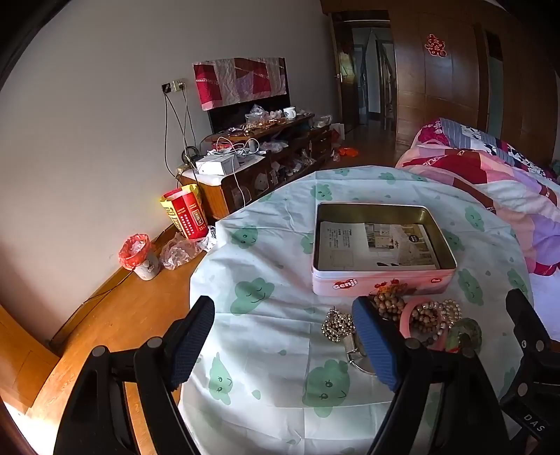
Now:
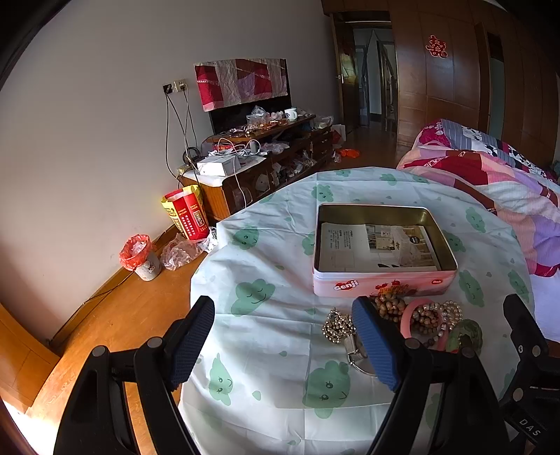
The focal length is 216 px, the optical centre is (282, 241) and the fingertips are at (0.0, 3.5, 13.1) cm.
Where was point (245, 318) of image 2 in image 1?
[245, 317]
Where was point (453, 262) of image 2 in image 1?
[452, 261]
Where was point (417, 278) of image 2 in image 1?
[416, 276]
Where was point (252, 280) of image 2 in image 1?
[251, 279]
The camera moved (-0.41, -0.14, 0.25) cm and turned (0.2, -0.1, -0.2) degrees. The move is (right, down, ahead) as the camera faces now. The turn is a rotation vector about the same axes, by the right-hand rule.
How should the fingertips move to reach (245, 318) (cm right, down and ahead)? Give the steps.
In image 1: (245, 317)
Lens distortion: small
Without the rotation = (245, 317) rotated by (-0.2, 0.1, 0.2) degrees = (245, 318)
Shift in x = 245 − 245 = 0 px, too small to triangulate
Depth by eye ≈ 24.6 cm
Right of the camera ≈ -4.4 cm
Down from the camera ≈ 9.4 cm
Offset = (right, down, depth) − fingertips = (-4.4, 9.4, 24.6) − (0.0, 3.5, 13.1) = (-4.4, 5.9, 11.5) cm
Would the fingertips close on that exact spot? no
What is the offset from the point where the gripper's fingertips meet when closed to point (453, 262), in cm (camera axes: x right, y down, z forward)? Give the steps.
In image 1: (452, 261)
Lens distortion: too large to triangulate
Depth by eye ≈ 22.4 cm
Right of the camera ≈ 23.3 cm
Down from the camera ≈ 2.9 cm
Offset = (right, down, depth) − fingertips = (23.3, 2.9, 22.4) − (0.0, 3.5, 13.1) = (23.3, -0.6, 9.3) cm
Would the fingertips close on that exact spot? no
